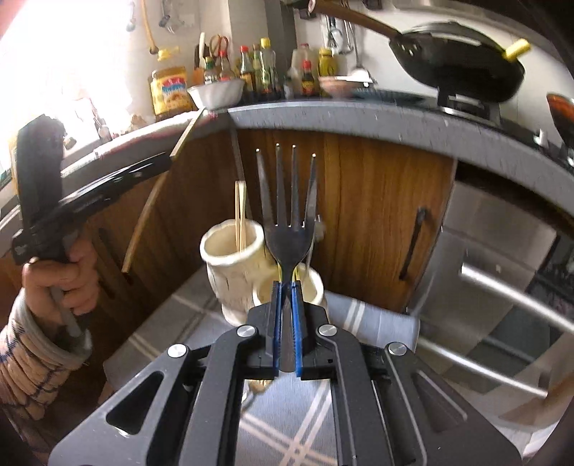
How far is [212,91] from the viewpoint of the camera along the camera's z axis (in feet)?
1.720

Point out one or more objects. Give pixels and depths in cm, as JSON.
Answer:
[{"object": "steel fork", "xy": [287, 229], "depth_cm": 13.5}]

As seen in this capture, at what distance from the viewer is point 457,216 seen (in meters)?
0.247

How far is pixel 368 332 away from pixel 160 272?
1.536 ft

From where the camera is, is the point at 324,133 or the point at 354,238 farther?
the point at 354,238

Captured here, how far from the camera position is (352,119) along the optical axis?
0.266 metres

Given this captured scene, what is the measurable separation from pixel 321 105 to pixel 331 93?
48.7cm

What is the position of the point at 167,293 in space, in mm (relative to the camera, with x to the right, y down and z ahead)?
(-304, 150, 502)

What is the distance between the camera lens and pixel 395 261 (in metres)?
0.367

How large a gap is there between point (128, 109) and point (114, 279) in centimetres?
69.2

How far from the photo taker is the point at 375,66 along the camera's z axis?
60.6 centimetres

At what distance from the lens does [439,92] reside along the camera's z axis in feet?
1.053

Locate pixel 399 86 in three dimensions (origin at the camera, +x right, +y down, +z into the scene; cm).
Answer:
(42.5, -55.2, 59.8)

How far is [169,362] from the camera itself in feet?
0.191

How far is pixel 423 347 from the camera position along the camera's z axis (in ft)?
1.142

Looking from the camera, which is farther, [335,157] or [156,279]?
[156,279]

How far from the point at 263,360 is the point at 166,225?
468mm

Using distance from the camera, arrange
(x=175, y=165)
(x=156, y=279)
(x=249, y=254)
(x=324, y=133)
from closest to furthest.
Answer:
(x=249, y=254) → (x=324, y=133) → (x=175, y=165) → (x=156, y=279)
